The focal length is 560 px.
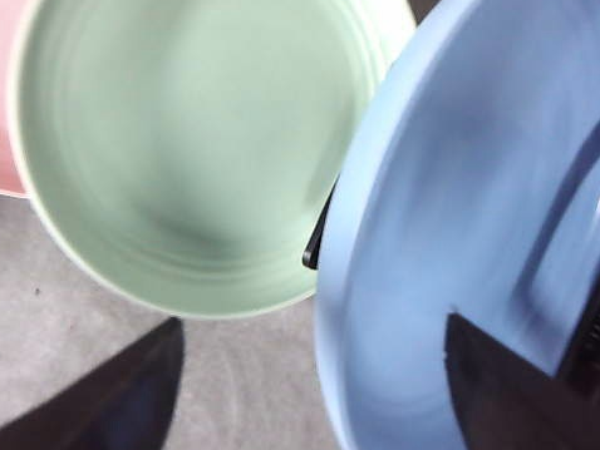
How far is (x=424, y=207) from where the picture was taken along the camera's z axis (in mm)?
186

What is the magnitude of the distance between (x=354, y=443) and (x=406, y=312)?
0.058 metres

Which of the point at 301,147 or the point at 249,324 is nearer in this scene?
the point at 301,147

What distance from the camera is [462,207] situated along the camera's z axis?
205mm

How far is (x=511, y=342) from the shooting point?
0.242m

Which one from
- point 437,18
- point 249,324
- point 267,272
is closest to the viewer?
point 437,18

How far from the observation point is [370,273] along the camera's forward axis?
0.171m

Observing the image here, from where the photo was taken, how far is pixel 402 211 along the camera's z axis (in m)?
0.175

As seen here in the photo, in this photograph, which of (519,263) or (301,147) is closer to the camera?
(519,263)

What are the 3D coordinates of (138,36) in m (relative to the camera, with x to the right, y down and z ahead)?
(-0.070, -0.082, 0.244)

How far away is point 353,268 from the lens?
12.4cm

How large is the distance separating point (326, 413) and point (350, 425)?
0.160 m

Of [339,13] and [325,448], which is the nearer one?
[339,13]

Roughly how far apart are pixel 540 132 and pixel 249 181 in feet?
0.443

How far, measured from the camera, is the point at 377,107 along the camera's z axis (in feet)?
0.419

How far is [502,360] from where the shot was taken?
0.322 feet

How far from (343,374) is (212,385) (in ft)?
0.747

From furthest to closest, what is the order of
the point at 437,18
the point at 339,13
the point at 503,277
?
1. the point at 339,13
2. the point at 503,277
3. the point at 437,18

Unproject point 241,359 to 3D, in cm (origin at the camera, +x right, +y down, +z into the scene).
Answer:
(-3.4, 7.8, 33.4)

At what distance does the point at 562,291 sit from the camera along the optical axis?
0.249m

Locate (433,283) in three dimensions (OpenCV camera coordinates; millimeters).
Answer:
(49, 22, 208)

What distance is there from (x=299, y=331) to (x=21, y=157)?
0.167m

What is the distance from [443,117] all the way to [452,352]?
8.4 cm
